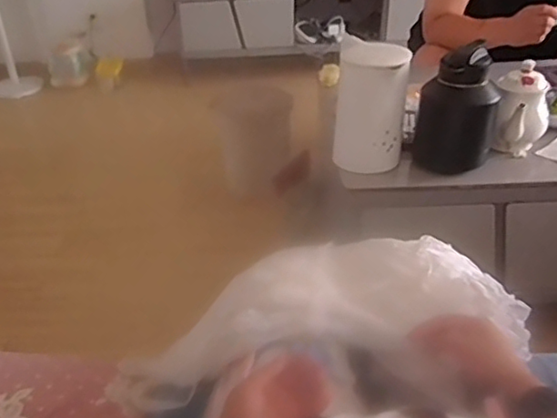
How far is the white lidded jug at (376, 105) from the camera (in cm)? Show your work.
Endpoints: (377, 41), (361, 174)
True size ≈ 28.0 cm
Size in the image = √((377 - 361)² + (174 - 41)²) = 134 px
Focal length ≈ 560 px
Depth = focal length · true size / size in the image = 560 · 28.0 / 134 = 117.0 cm
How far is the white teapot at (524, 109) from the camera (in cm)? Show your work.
Endpoints: (525, 60), (519, 157)
True size ≈ 19.9 cm
Size in the image = √((525 - 519)² + (157 - 60)²) = 97 px
Depth = focal length · true size / size in the image = 560 · 19.9 / 97 = 114.9 cm
